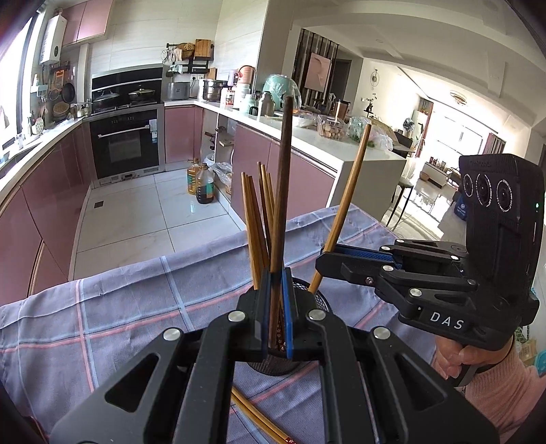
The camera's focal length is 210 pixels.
What distance is the lilac checked cloth seen at x=119, y=307 from the camera at?

It's roughly 0.216 m from the lens.

Guess how far point x=412, y=296 is from the lens.

Somewhere near 0.084 m.

From where this photo was taken, how far away is point x=226, y=187?

The camera is 1.596 m from point x=226, y=187.

how much behind point x=173, y=361 is point x=312, y=302

Looks like 0.041 m.

How far back from point x=406, y=337 is point x=291, y=70 along the optical axis?

It's 2.467 m deeper.

The lilac checked cloth seen at x=119, y=307 to point x=226, y=187, how far?

Looks like 1.441 m.

